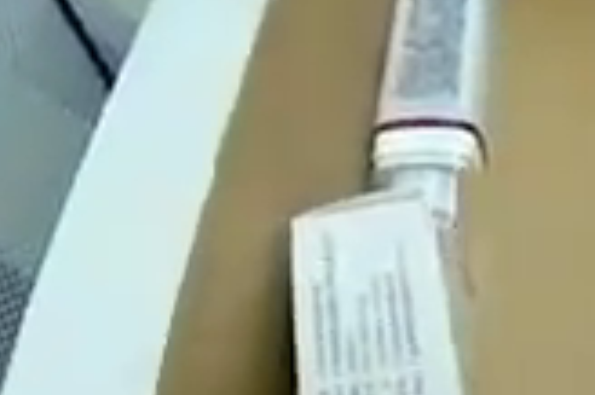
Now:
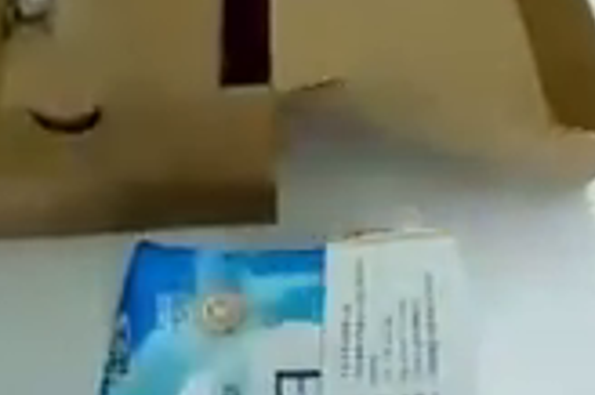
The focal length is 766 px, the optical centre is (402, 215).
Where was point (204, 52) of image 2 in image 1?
out of view
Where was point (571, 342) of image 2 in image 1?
out of view
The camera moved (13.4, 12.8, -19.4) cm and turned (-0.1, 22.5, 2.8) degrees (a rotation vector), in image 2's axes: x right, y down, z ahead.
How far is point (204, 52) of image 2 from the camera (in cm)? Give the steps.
In image 1: out of view, so can't triangulate
Depth by eye ≈ 38.2 cm
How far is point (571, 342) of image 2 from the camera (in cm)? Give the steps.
In image 1: out of view, so can't triangulate
Depth by eye ≈ 31.9 cm
